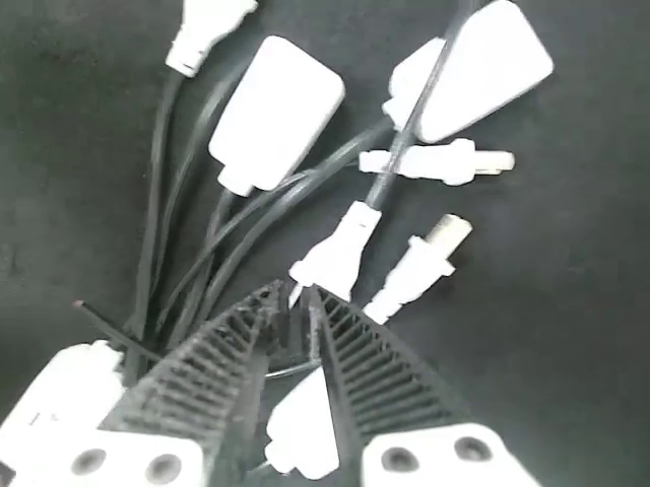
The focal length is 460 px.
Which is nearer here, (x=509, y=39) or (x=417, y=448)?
(x=417, y=448)

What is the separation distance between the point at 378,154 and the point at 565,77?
80 millimetres

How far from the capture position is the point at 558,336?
183 mm

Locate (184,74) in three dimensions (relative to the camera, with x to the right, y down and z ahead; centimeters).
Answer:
(-5.4, -6.5, 18.4)

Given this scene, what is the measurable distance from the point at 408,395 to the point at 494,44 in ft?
0.417

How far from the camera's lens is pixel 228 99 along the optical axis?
0.184 m

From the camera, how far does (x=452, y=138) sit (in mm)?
180

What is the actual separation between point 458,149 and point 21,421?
0.192 meters

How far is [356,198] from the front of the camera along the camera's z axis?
0.603 feet

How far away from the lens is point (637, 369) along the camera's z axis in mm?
182

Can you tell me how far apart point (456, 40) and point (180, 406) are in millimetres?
144

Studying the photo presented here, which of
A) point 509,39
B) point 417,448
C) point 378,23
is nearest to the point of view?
point 417,448

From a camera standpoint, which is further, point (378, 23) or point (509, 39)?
point (378, 23)

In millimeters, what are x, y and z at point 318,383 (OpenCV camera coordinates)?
(0, 57, 180)

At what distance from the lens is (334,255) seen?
0.171 metres

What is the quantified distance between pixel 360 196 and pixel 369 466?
12.3 centimetres

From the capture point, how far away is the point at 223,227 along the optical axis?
0.597 ft

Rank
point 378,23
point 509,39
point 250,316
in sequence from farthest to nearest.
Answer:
1. point 378,23
2. point 509,39
3. point 250,316

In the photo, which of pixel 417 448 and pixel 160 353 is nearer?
pixel 417 448

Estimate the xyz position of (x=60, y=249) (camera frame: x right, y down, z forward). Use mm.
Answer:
(-107, 5, 191)

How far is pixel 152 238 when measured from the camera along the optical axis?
0.186 m

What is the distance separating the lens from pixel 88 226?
0.623ft

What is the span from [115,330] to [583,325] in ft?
0.607
